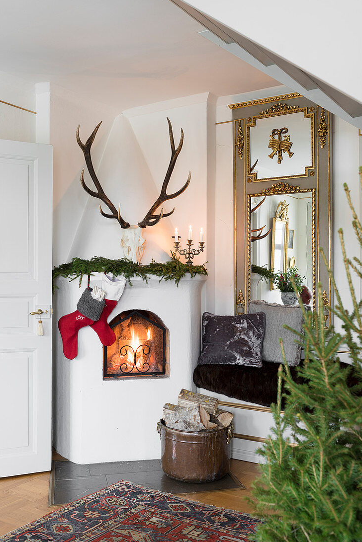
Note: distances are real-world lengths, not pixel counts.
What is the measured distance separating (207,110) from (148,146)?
0.64 m

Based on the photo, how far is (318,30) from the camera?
1.38m

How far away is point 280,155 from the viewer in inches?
155

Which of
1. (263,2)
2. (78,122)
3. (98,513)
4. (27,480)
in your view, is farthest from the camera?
(78,122)

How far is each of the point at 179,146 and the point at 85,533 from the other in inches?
103

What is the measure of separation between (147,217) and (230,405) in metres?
1.57

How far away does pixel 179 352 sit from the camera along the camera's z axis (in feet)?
12.3

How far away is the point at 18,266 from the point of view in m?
3.40

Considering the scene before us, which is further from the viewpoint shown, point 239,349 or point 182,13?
point 239,349

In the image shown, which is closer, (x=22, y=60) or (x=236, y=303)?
(x=22, y=60)

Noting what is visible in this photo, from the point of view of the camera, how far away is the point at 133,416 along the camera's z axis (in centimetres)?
364

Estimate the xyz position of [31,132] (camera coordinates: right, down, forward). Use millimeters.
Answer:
(-1195, -1109, 3895)

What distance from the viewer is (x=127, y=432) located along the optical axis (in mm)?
3626

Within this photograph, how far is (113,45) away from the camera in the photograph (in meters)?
3.24

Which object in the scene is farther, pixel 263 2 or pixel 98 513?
pixel 98 513

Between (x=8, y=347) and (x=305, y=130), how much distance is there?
2744mm

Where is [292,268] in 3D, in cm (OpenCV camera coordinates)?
(88, -2, 384)

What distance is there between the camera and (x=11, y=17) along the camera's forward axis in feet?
9.41

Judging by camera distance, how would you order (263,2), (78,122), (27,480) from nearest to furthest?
1. (263,2)
2. (27,480)
3. (78,122)

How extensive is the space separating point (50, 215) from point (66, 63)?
43.6 inches

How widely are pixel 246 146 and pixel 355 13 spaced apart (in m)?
2.81

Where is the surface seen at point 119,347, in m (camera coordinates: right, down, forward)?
(-0.47, 0.59, 3.76)

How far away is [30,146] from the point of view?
3.44m
